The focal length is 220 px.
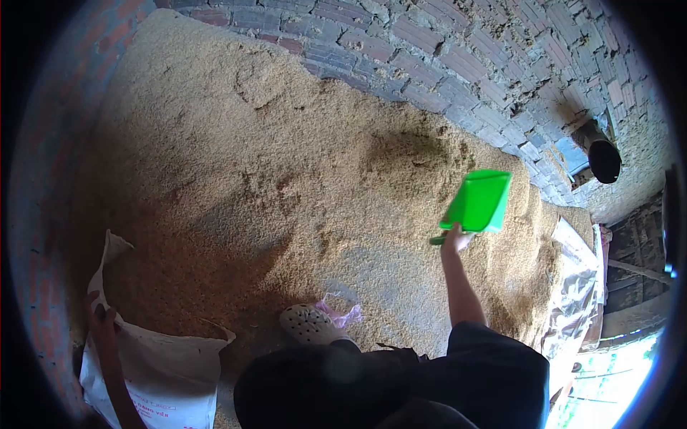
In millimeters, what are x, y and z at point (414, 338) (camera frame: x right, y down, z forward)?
(262, 447, 703)

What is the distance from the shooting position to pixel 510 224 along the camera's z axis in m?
0.926

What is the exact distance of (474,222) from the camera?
2.032 ft

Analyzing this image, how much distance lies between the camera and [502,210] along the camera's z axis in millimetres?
579

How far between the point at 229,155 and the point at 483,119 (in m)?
1.000

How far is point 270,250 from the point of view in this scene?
2.153 ft

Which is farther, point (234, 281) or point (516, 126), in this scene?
point (516, 126)

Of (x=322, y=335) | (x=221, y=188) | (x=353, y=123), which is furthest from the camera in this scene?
(x=353, y=123)

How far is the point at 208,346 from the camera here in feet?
1.223

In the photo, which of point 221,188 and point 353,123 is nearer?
point 221,188

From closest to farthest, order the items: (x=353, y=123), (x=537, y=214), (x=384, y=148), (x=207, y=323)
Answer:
1. (x=207, y=323)
2. (x=353, y=123)
3. (x=384, y=148)
4. (x=537, y=214)

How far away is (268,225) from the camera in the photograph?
0.679 meters

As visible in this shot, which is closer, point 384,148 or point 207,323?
point 207,323

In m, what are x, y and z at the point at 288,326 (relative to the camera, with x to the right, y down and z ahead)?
(-0.158, 0.301, 0.552)

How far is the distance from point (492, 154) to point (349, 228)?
757mm

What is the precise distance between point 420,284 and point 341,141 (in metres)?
0.616

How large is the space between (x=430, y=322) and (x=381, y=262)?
32.2 centimetres

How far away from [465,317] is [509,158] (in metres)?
0.850

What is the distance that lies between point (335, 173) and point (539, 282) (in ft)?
4.911

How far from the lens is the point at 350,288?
0.695 meters

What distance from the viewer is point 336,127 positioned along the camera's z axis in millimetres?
746

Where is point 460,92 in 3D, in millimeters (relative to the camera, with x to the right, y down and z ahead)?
(423, -466, 623)

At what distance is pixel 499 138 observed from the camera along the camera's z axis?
2.539ft
